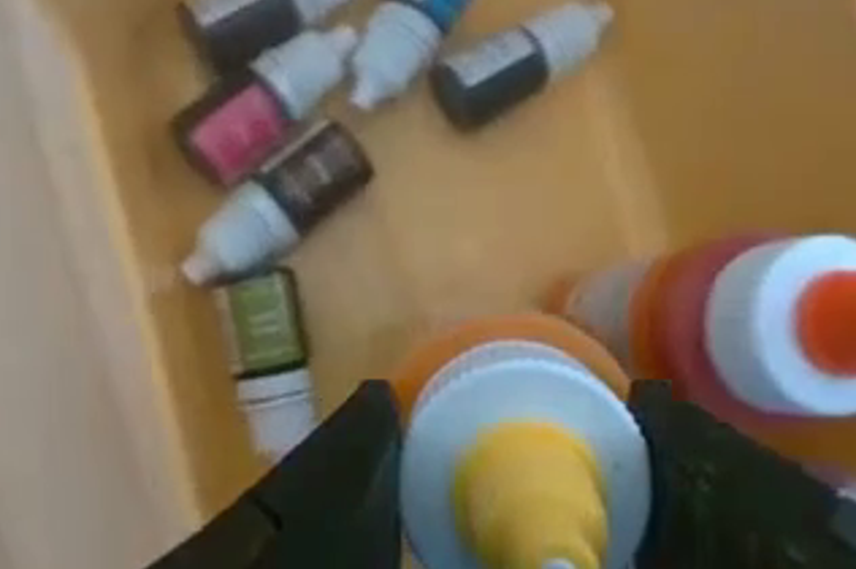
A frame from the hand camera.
[request] Image-space vertical direction needed to move the white-capped vial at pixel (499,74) onto the white cap at pixel (277,399): up or down?
[reply] down
[request] When the white cap at pixel (277,399) is moved to the white-capped vial, does it go right or left in the photo?
[reply] right
[request] Would the robot find the white-capped vial too wide for its fingers, which open to 3 centimetres? (yes/no)
[reply] no
